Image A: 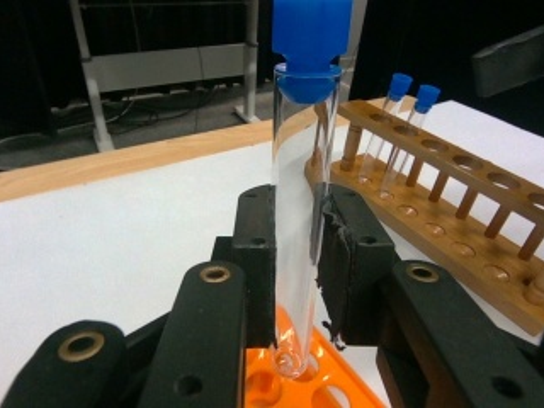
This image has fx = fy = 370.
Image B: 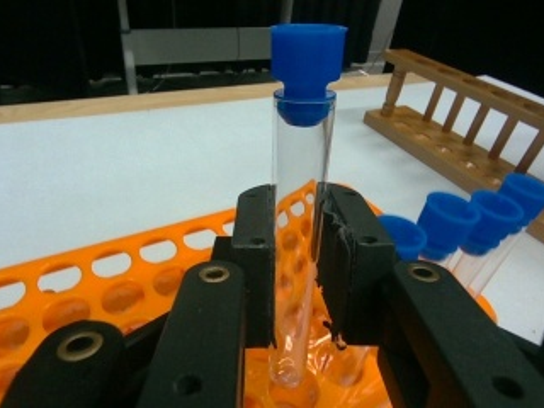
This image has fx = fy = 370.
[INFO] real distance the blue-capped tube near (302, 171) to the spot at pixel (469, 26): 139.3 cm
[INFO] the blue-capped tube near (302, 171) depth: 7.9 cm
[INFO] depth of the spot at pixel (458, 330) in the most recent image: 5.7 cm
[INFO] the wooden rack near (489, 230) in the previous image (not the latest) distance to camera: 32.7 cm
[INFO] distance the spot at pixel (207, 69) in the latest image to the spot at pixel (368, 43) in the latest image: 128.0 cm
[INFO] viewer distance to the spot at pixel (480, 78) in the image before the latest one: 20.9 cm
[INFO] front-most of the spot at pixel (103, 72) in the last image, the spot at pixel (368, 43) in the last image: the spot at pixel (103, 72) in the last image
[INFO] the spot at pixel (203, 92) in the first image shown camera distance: 229.3 cm
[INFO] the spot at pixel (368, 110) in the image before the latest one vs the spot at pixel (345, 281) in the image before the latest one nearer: the spot at pixel (345, 281) in the image before the latest one
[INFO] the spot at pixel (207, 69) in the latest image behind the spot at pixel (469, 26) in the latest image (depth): 103.7 cm
